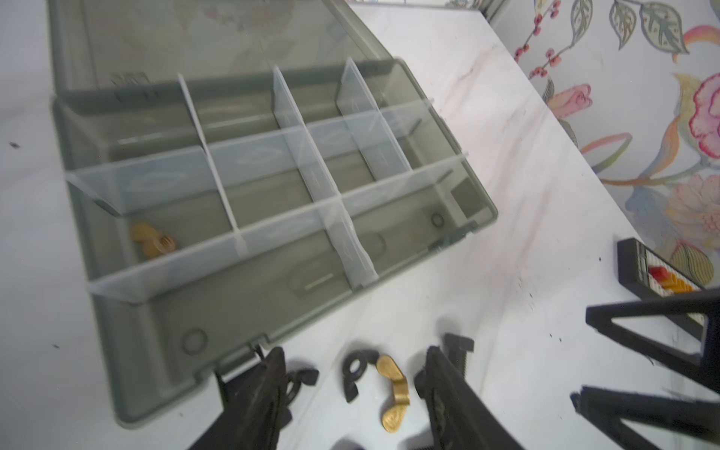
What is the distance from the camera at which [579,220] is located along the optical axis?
35.4 centimetres

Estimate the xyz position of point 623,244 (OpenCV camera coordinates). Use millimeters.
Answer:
(372, 34, 352)

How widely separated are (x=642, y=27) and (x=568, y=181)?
0.803 ft

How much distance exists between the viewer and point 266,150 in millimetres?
201

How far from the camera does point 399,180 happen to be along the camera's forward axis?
0.710 ft

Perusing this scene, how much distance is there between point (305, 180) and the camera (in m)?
0.242

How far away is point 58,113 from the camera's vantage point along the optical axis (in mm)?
161

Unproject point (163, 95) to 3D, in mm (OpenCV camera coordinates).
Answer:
(-148, -88, 193)

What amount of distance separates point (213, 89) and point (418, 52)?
12.21 inches

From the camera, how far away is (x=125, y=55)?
22.9 centimetres

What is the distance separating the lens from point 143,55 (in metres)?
0.236

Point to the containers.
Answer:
(272,203)

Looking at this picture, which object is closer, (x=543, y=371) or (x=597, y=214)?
(x=543, y=371)

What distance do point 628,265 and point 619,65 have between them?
308mm

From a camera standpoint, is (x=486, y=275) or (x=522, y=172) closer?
(x=486, y=275)

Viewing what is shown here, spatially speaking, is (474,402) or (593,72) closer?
(474,402)

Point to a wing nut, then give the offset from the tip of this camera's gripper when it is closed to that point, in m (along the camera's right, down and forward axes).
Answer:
(154, 239), offset (-0.141, -0.037, 0.082)

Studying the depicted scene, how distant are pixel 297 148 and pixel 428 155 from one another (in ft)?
0.507

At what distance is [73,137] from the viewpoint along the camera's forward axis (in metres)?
0.164
